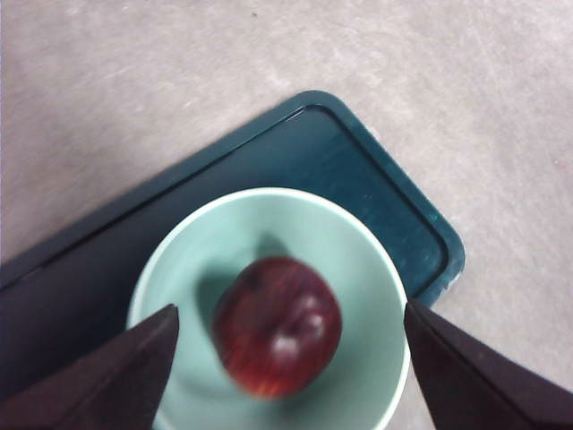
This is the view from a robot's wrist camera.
(1) width check, the plum vs 2 centimetres: is it wider
[A] Yes
[B] No
Solution: [A]
(2) Distance of the plum from the lens?
[A] 25 centimetres
[B] 17 centimetres
Solution: [B]
